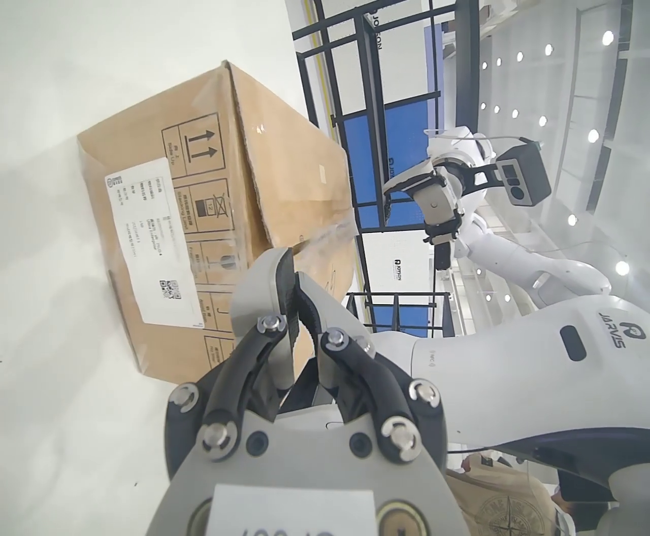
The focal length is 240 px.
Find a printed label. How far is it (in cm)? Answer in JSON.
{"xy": [152, 244], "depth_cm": 18.7}
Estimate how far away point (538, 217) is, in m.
4.51
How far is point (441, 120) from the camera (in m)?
2.53
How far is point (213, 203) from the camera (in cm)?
15.8
